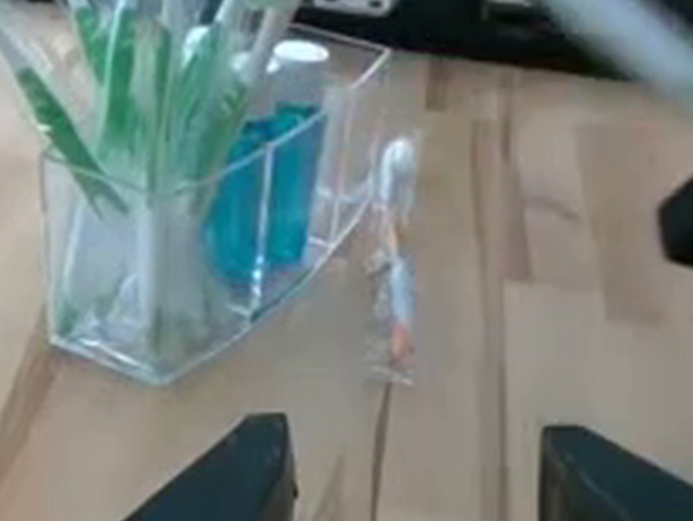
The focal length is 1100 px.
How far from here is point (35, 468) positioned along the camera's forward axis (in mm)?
326

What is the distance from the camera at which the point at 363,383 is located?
37.6 cm

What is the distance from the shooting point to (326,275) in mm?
425

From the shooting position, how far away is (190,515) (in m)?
0.083

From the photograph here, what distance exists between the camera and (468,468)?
34.7 cm
